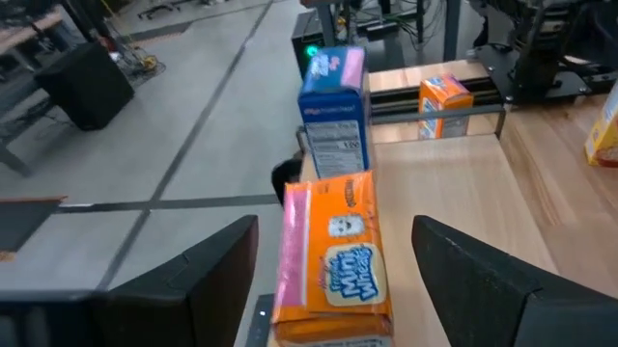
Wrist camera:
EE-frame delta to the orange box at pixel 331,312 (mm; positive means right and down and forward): -3, 21, -16
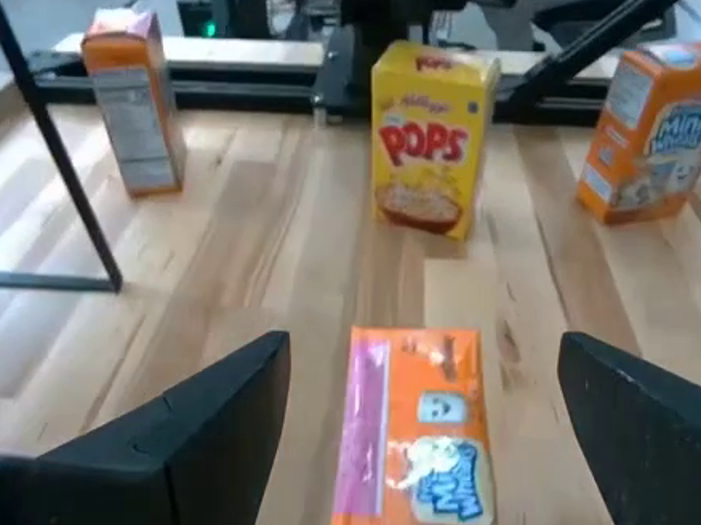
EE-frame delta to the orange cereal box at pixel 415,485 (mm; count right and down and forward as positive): -2, 41, 7
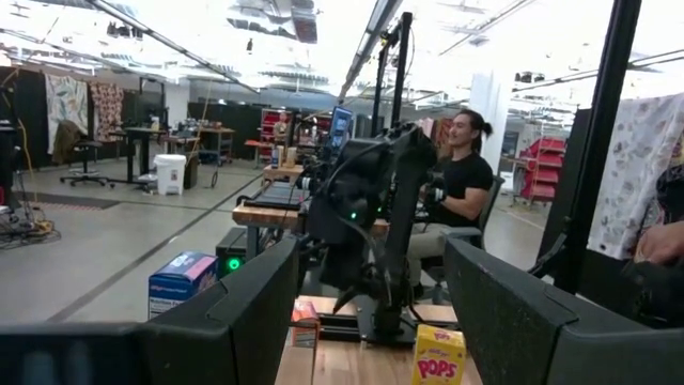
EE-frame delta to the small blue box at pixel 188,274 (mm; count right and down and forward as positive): -163, 132, 194
